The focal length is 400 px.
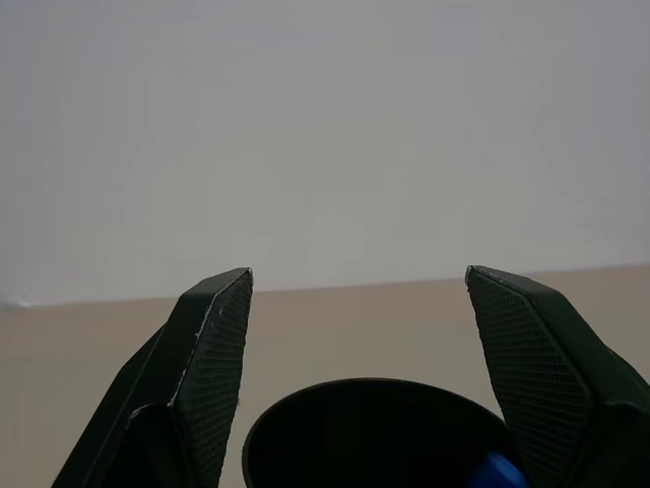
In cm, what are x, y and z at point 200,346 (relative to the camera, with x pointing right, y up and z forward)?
(-2.0, -1.7, 6.6)

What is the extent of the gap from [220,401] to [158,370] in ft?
0.06

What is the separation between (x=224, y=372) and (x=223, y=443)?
0.01 m

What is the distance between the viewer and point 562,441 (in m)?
0.06

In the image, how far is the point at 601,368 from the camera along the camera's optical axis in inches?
2.37

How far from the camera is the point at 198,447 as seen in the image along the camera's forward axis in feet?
0.21

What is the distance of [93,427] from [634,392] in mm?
79

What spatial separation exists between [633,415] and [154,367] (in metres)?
0.07

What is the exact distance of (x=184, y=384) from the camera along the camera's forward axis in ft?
0.20

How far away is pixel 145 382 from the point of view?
6.0cm

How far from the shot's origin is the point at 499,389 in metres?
0.09

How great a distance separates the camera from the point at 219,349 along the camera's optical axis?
7.5cm

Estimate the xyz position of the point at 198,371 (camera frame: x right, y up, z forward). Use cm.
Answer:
(-2.0, -2.1, 6.5)

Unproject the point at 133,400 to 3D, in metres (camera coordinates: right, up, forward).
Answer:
(-0.028, -0.023, 0.059)

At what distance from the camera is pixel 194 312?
0.231 ft

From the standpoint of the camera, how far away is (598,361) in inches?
2.42
